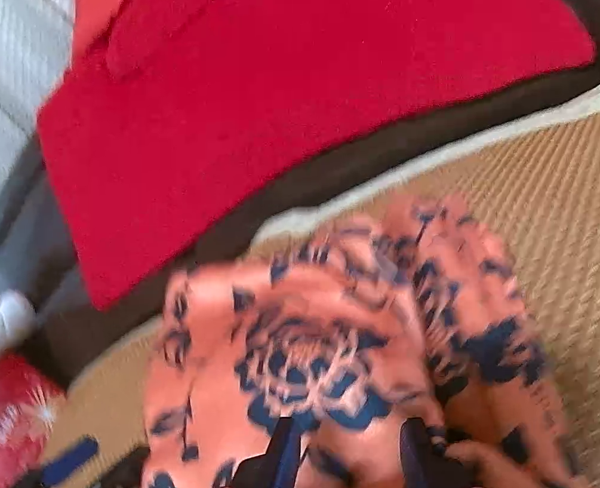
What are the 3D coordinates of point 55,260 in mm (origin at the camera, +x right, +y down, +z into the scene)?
(-512, 4, 648)

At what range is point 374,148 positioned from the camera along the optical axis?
387mm

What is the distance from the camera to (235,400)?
0.158m

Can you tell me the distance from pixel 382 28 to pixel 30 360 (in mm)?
826

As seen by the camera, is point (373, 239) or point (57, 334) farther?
point (57, 334)

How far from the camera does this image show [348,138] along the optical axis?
39.6 centimetres

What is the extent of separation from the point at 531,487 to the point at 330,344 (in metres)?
0.100

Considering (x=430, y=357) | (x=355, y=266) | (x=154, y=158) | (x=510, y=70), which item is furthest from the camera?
(x=154, y=158)

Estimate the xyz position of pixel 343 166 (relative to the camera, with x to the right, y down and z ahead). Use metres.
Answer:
(0.046, -0.086, 0.401)

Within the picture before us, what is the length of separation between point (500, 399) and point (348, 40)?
0.390m

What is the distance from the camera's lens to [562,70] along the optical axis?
297mm

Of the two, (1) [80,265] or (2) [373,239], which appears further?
(1) [80,265]

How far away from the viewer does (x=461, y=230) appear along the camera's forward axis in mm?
201

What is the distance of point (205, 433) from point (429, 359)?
4.35 inches

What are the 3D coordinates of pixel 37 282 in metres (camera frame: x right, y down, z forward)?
(-0.597, 0.047, 0.679)

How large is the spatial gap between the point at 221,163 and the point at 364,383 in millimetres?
373

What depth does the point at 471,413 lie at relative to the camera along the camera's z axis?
11.8 cm

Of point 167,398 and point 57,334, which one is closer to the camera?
point 167,398

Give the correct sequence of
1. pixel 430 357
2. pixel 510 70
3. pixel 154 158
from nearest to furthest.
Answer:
pixel 430 357, pixel 510 70, pixel 154 158

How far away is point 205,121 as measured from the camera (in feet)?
1.470

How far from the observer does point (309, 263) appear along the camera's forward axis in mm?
220

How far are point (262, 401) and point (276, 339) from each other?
32mm

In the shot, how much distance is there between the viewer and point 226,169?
1.470 ft
